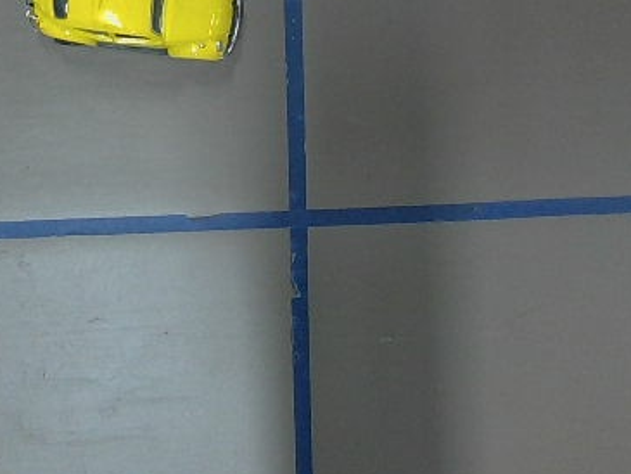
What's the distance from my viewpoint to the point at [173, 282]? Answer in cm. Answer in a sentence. Along the camera's viewing axis, the point at [173, 282] is 46.0 centimetres out.
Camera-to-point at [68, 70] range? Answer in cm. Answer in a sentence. The z-distance from the camera to the point at [68, 70] is 43.4 centimetres.
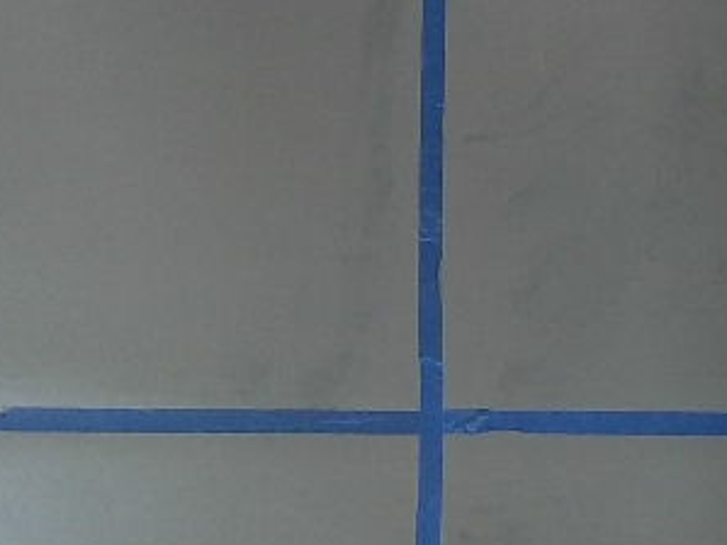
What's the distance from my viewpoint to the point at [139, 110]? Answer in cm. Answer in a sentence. Along the camera's viewing axis, the point at [139, 110] is 47.1 centimetres out.
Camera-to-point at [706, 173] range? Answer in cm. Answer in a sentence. The z-distance from the camera to the point at [706, 173] is 48.7 centimetres.
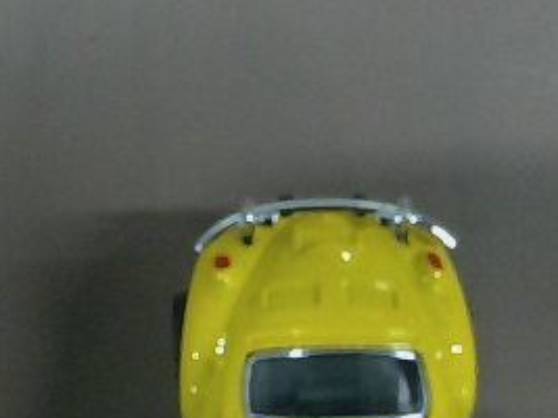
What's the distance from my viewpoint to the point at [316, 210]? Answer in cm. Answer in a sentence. Along the camera's viewing axis, the point at [316, 210] is 15.6 centimetres out.
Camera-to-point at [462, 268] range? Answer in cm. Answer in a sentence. The z-distance from the camera to the point at [462, 268] is 18.8 centimetres.
